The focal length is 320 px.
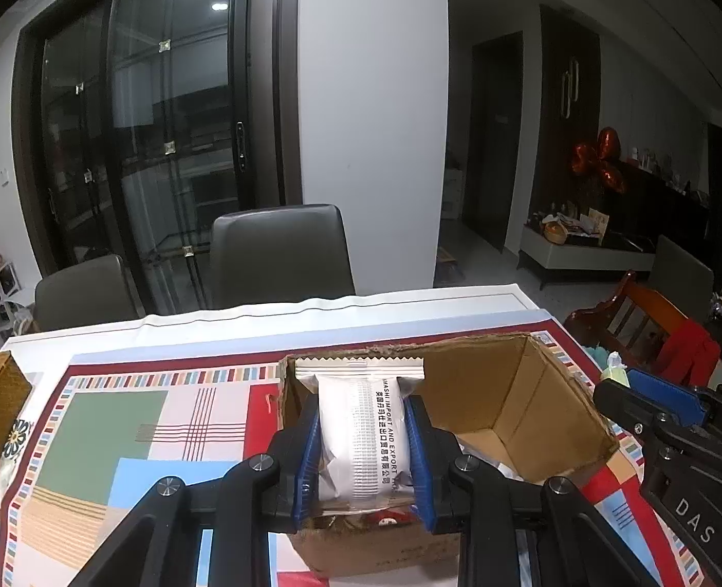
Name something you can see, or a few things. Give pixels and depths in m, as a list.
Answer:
- white sealed packet (362, 437): 0.086 m
- patterned tablecloth (126, 437): 0.311 m

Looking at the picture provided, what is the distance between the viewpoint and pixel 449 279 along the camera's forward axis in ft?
5.89

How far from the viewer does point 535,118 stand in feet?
6.24

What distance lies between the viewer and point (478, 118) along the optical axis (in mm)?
2789

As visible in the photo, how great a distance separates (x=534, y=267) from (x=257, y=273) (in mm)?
2211

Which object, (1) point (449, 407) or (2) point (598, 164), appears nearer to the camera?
(1) point (449, 407)

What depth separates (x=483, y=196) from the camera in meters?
3.02

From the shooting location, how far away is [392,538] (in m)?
0.14

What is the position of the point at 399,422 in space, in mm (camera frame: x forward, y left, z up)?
(90, -12, -39)

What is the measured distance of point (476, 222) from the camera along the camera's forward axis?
126.36 inches

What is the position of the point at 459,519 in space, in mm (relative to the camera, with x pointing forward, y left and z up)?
(56, -23, -51)

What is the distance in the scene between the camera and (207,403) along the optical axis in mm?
380

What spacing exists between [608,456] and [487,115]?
332.8 cm

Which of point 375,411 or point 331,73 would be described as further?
point 331,73

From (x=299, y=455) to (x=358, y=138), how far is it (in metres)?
1.25

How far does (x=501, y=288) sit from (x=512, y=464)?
44.5 centimetres

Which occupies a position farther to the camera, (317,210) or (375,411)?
(317,210)

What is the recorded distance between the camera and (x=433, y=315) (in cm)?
56.4
